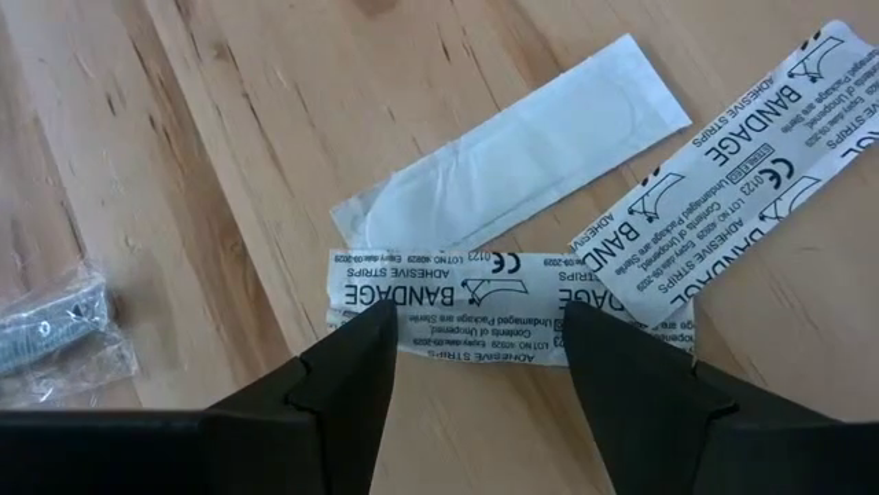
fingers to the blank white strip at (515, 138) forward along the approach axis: 24 mm
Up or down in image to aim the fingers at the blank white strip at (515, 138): Up
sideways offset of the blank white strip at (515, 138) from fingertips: Right: 9 mm
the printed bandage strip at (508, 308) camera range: 111 mm
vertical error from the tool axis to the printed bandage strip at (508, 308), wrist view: Up: 4 mm
